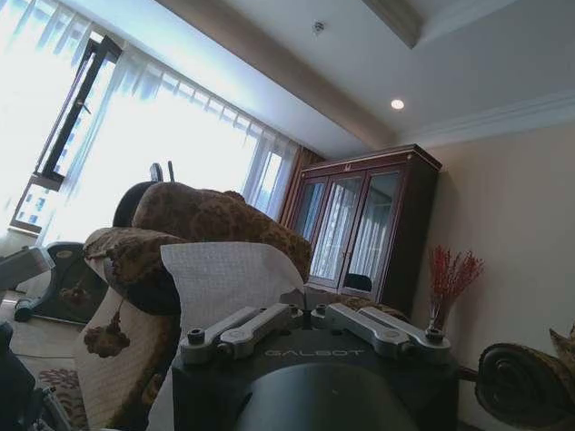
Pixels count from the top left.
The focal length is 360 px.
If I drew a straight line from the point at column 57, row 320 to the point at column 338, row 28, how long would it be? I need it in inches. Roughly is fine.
112 inches
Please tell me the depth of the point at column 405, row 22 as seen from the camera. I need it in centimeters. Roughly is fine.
252 centimeters
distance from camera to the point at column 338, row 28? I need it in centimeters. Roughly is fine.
264 centimeters
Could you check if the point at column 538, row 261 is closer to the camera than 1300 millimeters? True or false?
false
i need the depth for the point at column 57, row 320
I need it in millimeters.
2319 millimeters
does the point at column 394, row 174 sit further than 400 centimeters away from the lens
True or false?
false
